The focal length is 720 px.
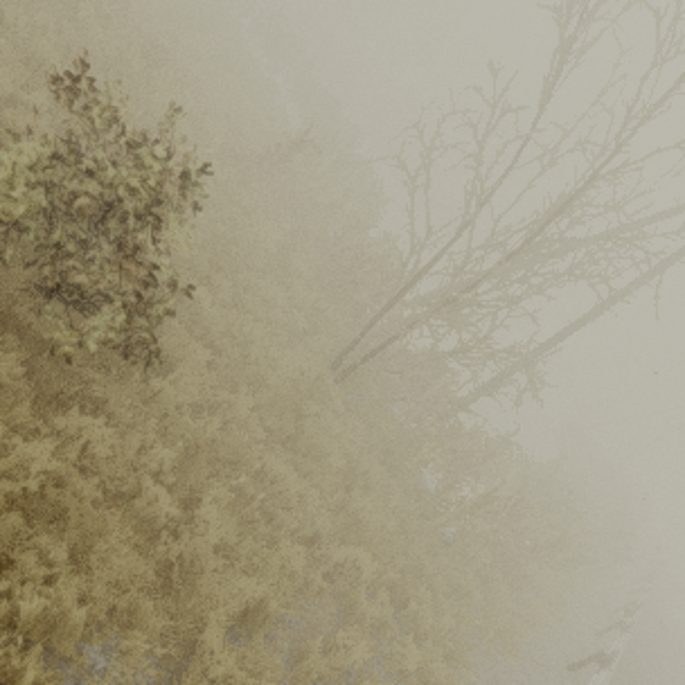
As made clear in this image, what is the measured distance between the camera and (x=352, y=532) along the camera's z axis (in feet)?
33.3

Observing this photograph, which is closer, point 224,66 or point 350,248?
point 350,248

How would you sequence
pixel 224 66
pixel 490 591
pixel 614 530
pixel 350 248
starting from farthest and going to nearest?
pixel 614 530 → pixel 224 66 → pixel 350 248 → pixel 490 591

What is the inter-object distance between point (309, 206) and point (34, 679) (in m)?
14.8

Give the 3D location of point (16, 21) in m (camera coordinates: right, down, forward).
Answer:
(-4.74, -4.65, 10.74)

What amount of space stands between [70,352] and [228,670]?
3.30m

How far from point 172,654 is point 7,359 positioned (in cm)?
300

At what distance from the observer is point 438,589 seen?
476 inches

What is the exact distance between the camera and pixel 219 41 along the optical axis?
839 inches

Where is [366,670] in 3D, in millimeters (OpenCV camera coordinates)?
(296, 4123, 8881)

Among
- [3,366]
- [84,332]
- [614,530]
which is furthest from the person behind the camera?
[614,530]

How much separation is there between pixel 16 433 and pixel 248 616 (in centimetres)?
298

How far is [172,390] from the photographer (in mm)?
8673

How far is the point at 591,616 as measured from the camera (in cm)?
2175

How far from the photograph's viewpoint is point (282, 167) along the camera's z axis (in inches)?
708

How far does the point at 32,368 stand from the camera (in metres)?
7.09

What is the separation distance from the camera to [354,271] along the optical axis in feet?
54.2

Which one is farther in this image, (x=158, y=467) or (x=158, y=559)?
(x=158, y=467)

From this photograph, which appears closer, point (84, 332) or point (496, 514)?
point (84, 332)

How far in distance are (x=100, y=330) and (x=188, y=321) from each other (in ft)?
11.4

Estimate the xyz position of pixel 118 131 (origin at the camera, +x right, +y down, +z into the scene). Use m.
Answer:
(-2.03, -1.89, 6.62)

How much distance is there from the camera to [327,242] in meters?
18.2
